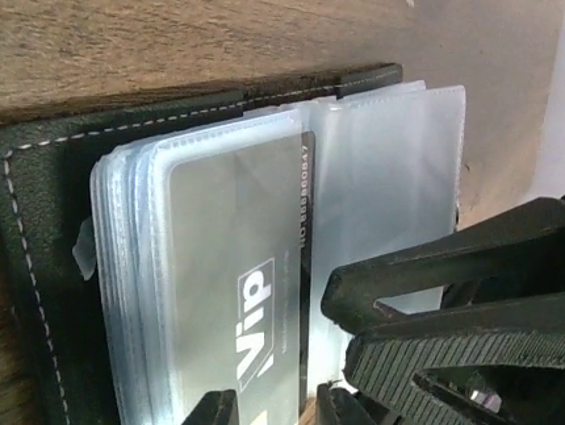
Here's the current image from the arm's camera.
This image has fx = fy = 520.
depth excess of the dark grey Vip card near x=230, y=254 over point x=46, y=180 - 30 millimetres
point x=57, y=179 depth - 79 millimetres
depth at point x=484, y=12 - 292 millimetres
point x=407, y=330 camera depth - 116 millimetres
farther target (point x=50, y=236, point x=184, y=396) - point x=184, y=396
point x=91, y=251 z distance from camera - 86 millimetres
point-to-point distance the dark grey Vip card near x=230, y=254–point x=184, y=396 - 31 millimetres
